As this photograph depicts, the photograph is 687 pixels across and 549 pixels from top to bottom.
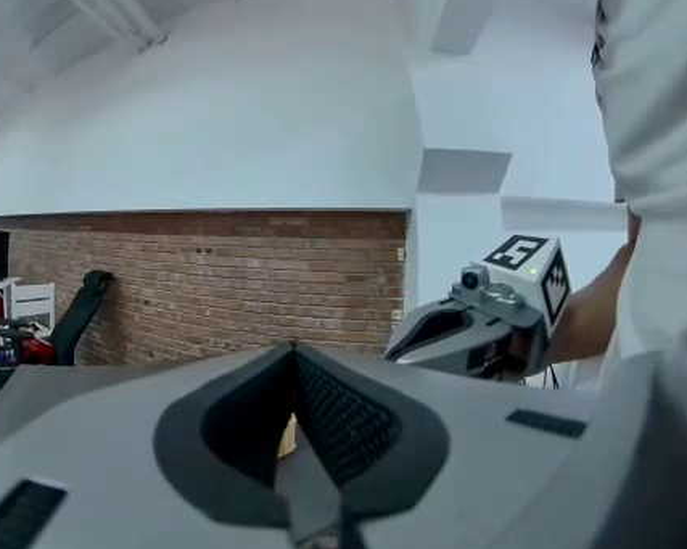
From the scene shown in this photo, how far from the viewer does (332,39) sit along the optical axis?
3.316 feet

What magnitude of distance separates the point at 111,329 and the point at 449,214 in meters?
2.231

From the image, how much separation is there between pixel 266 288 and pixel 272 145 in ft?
2.503

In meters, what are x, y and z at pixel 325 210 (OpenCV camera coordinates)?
(-0.079, -0.304, 1.125)

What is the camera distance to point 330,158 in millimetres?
1079

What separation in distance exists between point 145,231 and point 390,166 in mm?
1528

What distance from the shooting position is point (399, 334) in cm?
23.8

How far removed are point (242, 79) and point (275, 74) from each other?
0.209 metres

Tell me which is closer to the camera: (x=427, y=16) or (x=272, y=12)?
(x=427, y=16)

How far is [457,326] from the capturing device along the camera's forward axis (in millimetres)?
250

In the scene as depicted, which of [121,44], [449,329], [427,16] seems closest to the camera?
[449,329]

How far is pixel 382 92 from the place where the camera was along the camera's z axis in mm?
1054

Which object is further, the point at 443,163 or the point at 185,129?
the point at 185,129

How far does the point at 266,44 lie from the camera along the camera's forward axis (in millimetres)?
995

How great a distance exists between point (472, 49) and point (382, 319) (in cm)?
140.3

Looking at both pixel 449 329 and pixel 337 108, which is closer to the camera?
pixel 449 329

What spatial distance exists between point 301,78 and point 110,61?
184.1 cm

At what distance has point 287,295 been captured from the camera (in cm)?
127.5

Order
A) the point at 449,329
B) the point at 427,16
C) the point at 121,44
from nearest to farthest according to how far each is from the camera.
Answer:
the point at 449,329 → the point at 427,16 → the point at 121,44

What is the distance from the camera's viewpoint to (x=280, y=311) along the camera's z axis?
4.211 feet

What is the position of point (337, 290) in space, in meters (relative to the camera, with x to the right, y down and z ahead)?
(-0.032, 0.084, 1.279)

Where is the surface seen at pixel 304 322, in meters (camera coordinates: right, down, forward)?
(-0.198, 0.259, 1.291)

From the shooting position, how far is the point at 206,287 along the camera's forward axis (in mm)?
1263
